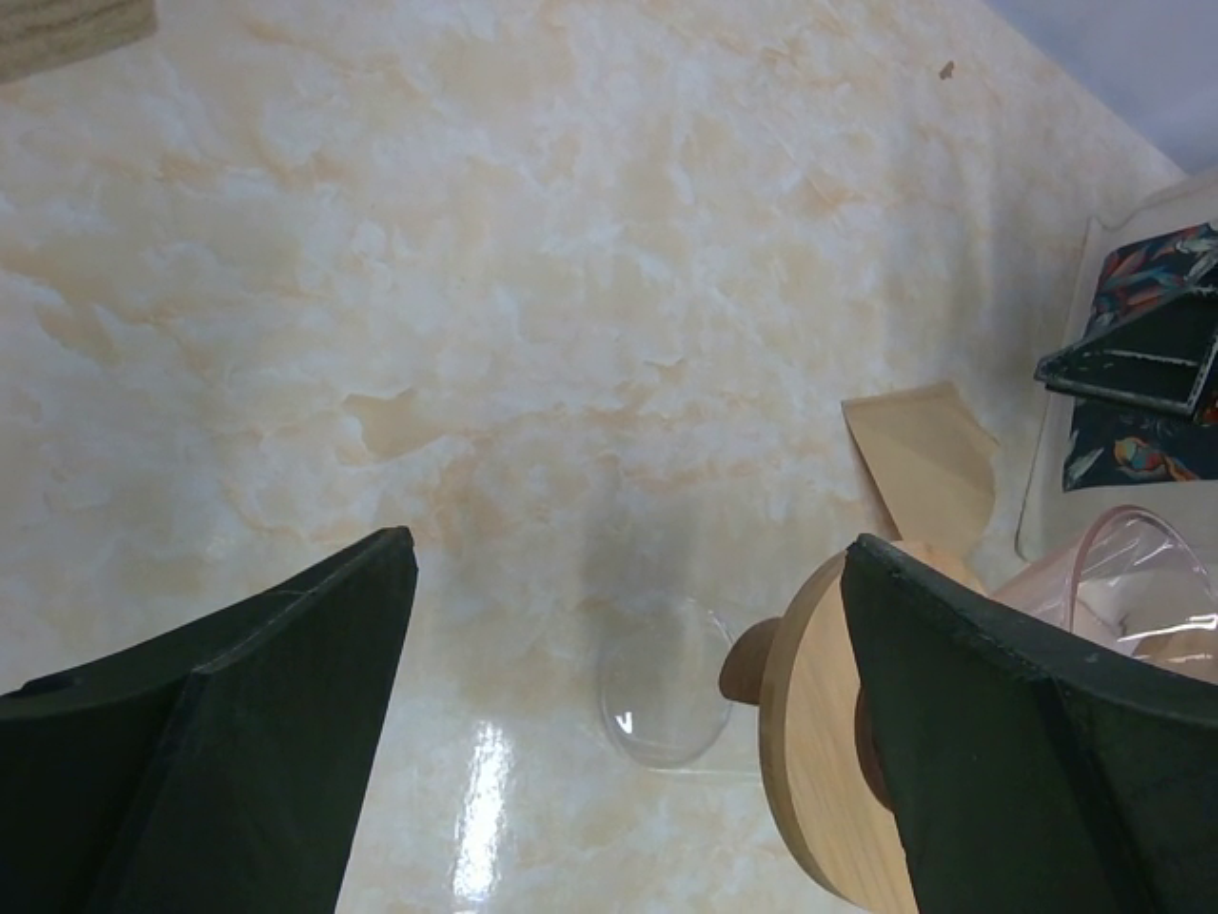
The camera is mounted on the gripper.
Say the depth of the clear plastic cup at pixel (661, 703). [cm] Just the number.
36.4
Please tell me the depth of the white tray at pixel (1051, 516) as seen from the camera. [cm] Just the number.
53.9
